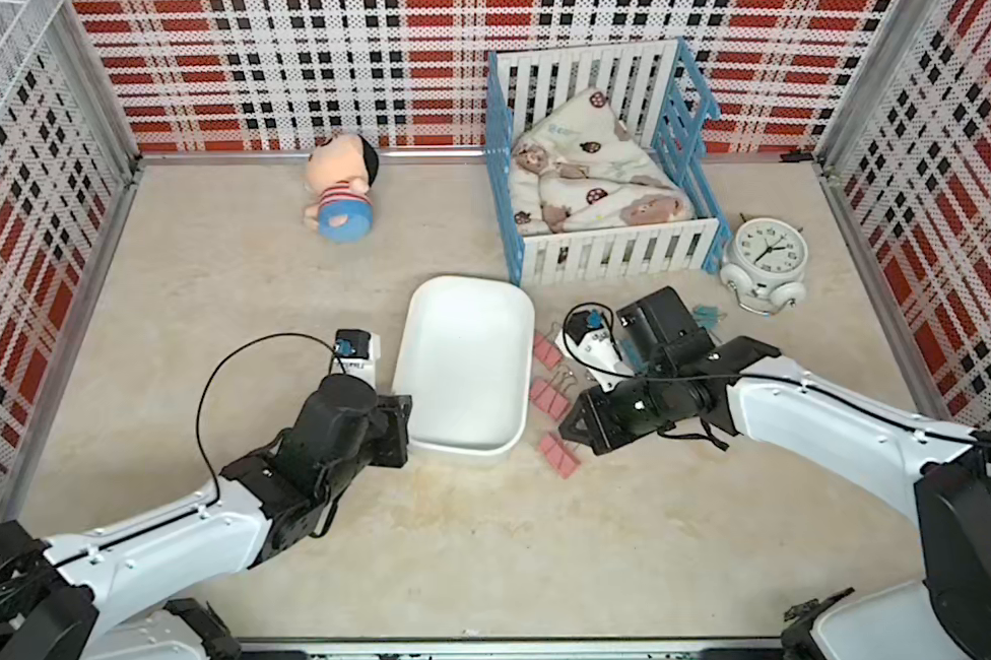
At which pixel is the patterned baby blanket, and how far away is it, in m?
(578, 169), 1.192 m
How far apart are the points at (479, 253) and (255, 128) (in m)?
0.451
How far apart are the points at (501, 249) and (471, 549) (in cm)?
43.5
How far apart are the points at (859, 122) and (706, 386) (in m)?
0.751
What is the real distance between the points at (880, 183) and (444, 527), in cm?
84.8
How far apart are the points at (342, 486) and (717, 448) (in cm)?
35.9
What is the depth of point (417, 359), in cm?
98.5
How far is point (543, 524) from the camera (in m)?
0.863
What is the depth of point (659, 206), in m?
1.042
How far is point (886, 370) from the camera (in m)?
0.995
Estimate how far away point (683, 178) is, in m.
1.134
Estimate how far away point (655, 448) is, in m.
0.923
